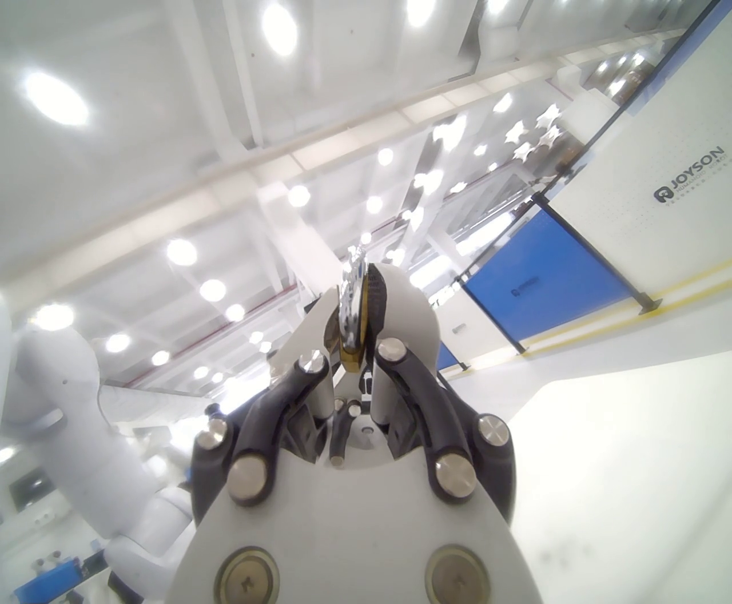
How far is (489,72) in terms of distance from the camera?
4138 millimetres

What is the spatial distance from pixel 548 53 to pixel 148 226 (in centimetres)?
669.7

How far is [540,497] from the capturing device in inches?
13.87

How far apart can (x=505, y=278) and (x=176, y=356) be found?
5.88 m

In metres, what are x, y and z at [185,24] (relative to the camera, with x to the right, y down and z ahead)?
(-1.397, -2.129, 2.020)

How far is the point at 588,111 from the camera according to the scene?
434.8 cm

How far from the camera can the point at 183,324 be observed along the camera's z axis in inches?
186.72

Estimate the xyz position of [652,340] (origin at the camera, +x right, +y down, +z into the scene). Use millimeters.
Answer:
(1747, 296, 1514)

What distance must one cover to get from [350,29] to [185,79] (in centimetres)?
174.4

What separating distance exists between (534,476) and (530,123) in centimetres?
697.0

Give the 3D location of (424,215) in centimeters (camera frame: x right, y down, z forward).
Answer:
(131.6, -152.9, 562.8)

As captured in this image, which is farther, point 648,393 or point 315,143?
point 315,143

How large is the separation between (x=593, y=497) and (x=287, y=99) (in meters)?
3.75

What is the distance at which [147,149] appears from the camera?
259.8cm

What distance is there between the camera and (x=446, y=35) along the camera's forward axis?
333.7cm

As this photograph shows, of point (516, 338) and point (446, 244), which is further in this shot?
point (446, 244)

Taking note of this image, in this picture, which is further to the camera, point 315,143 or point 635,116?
point 315,143

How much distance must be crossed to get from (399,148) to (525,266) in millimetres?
2906

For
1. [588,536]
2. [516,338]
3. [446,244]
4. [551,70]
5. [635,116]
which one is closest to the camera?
[588,536]

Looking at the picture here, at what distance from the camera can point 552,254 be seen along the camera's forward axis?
91.14 inches

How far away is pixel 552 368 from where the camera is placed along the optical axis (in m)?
2.24

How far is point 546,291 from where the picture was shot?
2.57m

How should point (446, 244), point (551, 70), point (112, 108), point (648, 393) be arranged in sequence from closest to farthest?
point (648, 393) < point (112, 108) < point (551, 70) < point (446, 244)
